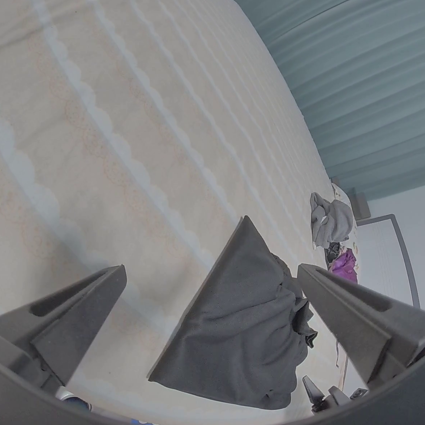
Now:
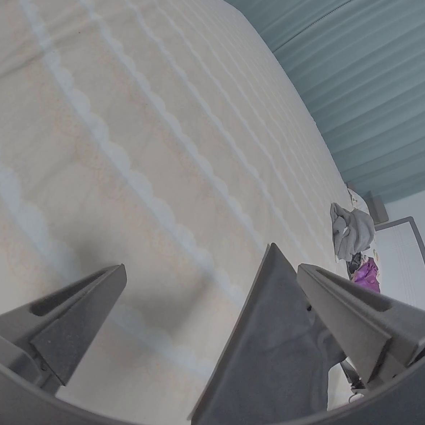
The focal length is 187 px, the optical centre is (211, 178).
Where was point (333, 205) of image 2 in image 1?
[314, 194]
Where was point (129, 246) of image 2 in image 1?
[106, 197]
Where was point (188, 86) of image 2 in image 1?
[173, 66]
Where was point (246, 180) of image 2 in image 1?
[223, 156]
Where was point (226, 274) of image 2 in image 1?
[196, 237]
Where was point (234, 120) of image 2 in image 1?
[216, 102]
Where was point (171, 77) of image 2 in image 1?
[158, 56]
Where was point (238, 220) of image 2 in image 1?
[212, 191]
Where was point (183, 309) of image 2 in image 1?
[152, 263]
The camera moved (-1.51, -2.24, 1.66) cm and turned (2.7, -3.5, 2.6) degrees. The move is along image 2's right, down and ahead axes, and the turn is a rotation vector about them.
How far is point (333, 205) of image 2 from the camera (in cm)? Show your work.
In image 1: (314, 194)
Lens distortion: too large to triangulate
Estimated depth ~ 58.2 cm
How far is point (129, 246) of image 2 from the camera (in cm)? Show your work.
In image 1: (106, 197)
Lens distortion: too large to triangulate
Estimated depth ~ 12.1 cm
